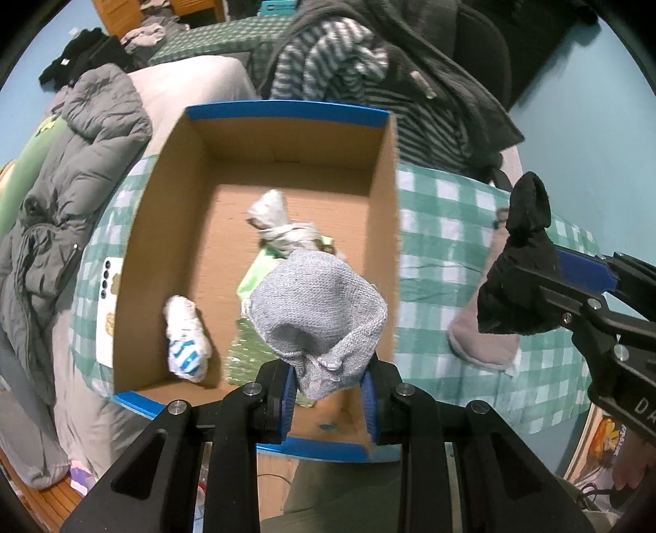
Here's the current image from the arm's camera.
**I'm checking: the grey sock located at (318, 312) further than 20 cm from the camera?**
no

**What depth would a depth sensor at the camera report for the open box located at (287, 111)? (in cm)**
21.2

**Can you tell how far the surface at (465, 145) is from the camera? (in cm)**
42.0

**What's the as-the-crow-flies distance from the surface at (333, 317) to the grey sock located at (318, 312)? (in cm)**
0.5

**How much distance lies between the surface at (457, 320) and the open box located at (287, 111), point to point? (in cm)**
30.0

